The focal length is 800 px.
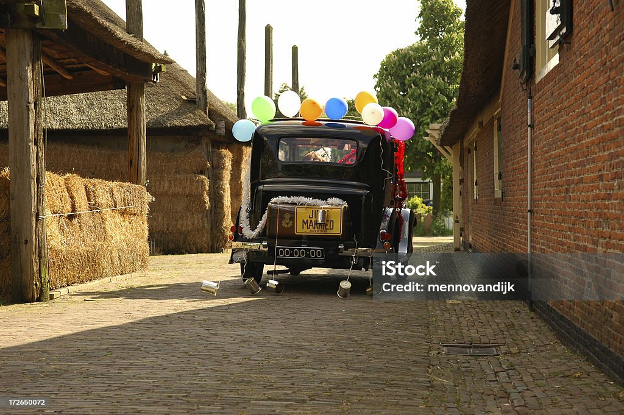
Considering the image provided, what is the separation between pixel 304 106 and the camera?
484 inches

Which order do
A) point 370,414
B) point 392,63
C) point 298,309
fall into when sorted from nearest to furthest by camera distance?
point 370,414 < point 298,309 < point 392,63

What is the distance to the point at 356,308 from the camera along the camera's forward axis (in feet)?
33.0

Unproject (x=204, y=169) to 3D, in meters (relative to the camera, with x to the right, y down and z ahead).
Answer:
(-2.89, -1.03, 21.59)

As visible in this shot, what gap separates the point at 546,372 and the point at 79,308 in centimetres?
598

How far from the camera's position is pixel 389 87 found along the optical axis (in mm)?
40031

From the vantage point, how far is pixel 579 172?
7.18 m

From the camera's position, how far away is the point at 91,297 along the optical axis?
11102 mm

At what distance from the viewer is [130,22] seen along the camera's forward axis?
62.1 ft

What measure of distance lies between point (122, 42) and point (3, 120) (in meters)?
9.56

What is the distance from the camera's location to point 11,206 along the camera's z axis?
10.6 meters

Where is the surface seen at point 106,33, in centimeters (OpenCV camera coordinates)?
(-319, -270, 1249)

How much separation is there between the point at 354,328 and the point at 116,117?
14.8 metres

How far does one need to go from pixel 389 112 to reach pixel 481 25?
1959 mm

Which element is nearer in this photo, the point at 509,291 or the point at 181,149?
the point at 509,291

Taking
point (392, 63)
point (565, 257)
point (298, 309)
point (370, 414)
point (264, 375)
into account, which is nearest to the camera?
point (370, 414)

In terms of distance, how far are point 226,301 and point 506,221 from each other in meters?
4.72

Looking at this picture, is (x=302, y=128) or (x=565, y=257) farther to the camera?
(x=302, y=128)

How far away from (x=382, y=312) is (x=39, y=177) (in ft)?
16.3

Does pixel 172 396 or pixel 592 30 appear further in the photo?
pixel 592 30

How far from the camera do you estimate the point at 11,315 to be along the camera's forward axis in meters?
9.23

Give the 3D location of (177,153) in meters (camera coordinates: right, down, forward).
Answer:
(-3.63, -1.46, 21.70)

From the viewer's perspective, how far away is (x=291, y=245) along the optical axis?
11.3 m
